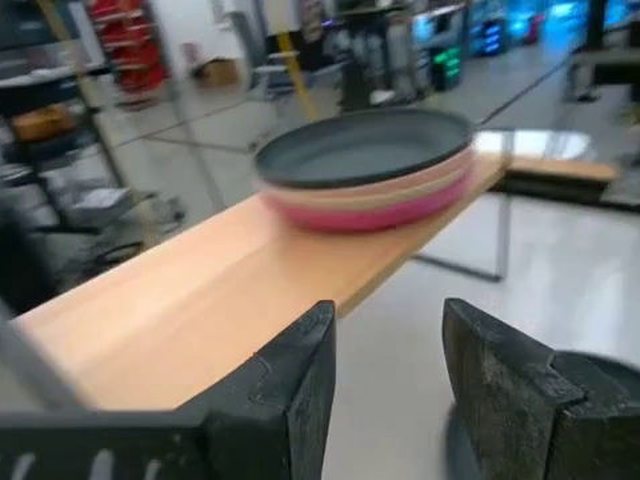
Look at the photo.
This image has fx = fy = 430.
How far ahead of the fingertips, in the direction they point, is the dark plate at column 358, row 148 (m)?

0.345 metres or so.

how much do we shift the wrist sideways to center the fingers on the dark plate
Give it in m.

Something like 0.010 metres to the left.

